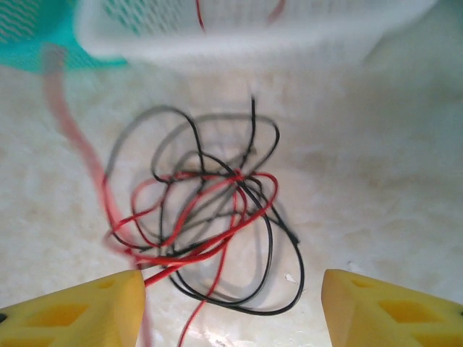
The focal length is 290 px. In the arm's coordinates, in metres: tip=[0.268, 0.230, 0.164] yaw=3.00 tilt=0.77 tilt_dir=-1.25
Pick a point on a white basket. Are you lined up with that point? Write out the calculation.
White basket: pixel (253, 34)
Going straight down, the gripper lands at: (307, 257)
Error right in the image ≈ -0.007 m
Error up in the image ≈ 0.134 m
Image right, in the arm's axes = (cos(yaw), sin(yaw)) = (cos(3.00), sin(3.00)) = (-0.990, 0.141)
Image up, in the arm's axes = (-sin(yaw), cos(yaw)) = (-0.141, -0.990)
Move = error right × image right + error up × image up = -0.007 × (-0.990, 0.141) + 0.134 × (-0.141, -0.990) = (-0.012, -0.134) m
Target = tip + move = (0.268, 0.230) + (-0.012, -0.134) = (0.256, 0.096) m
Distance to move = √((-0.012)² + (-0.134)²) = 0.135 m
Lined up (within 0.02 m)? 0.135 ≥ 0.02, so no
